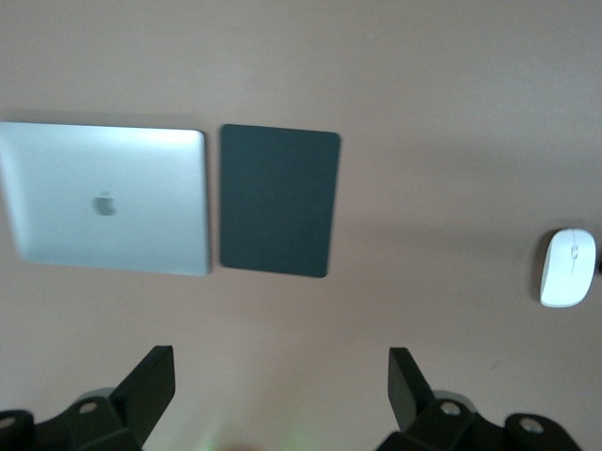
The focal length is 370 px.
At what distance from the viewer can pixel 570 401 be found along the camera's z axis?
568mm

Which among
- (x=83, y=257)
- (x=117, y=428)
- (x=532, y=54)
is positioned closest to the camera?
(x=117, y=428)

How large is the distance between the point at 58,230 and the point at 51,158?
0.358 ft

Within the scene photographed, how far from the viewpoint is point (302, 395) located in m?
0.608

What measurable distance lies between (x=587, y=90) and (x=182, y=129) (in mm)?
510

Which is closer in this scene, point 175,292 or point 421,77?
point 421,77

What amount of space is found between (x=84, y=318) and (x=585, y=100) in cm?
78.4

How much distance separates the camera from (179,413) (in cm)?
64.4

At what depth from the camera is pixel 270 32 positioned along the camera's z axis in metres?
0.446

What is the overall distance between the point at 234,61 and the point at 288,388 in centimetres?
50.5

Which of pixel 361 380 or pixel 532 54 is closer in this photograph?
pixel 532 54

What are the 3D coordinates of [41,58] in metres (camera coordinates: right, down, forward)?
(-0.347, -0.226, 0.478)

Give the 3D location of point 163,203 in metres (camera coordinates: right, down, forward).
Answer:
(-0.199, -0.037, 0.515)

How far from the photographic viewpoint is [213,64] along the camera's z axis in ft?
1.517

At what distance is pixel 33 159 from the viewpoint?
51.4cm

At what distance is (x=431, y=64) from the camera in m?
0.442

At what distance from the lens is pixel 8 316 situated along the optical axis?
610 mm

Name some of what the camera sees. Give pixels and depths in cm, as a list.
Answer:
- mouse [568,268]: 47.7 cm
- laptop [109,209]: 52.6 cm
